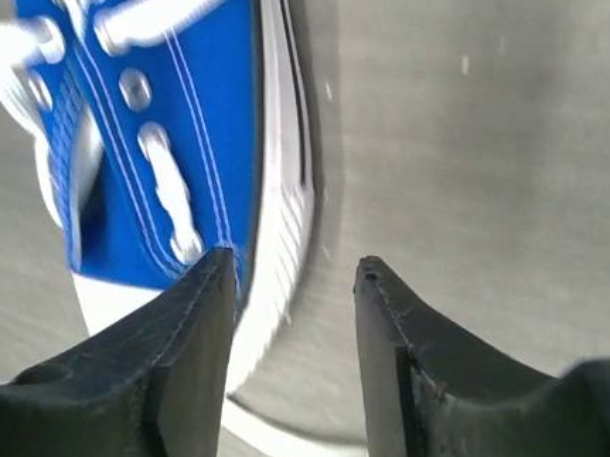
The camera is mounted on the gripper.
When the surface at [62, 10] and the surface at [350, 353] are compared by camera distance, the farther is the surface at [350, 353].
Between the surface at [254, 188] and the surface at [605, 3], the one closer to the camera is the surface at [605, 3].
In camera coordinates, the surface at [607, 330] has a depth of 18 cm.
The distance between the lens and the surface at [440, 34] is 17 cm.
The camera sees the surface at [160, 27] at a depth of 17 cm.
